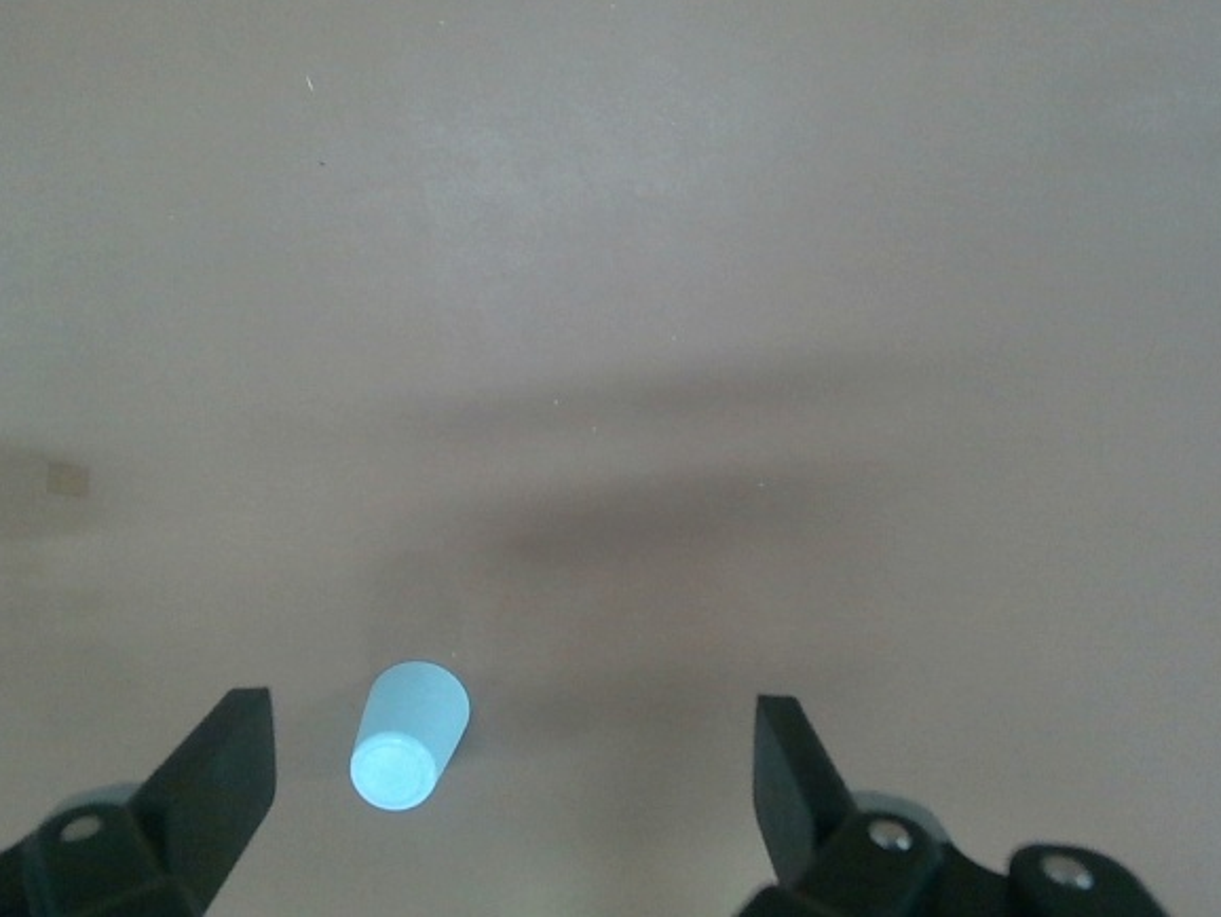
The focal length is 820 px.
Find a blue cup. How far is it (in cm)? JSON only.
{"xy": [417, 706], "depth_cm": 55.7}
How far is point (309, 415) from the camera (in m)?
0.57
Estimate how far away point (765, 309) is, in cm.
54.9
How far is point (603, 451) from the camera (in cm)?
56.9
